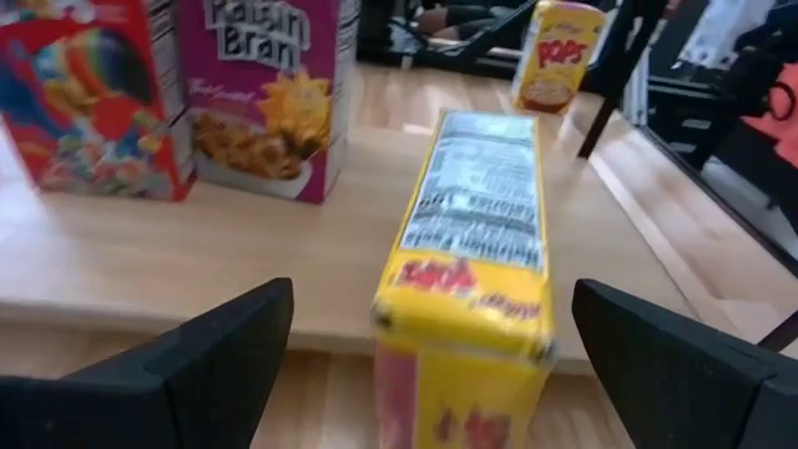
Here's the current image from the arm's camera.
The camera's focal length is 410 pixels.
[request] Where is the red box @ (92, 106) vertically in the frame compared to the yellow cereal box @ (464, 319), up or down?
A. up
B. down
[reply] A.
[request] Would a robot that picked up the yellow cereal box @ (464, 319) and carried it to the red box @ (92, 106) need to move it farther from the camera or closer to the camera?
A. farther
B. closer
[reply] A.
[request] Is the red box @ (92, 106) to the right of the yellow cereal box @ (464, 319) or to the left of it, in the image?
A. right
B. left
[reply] B.
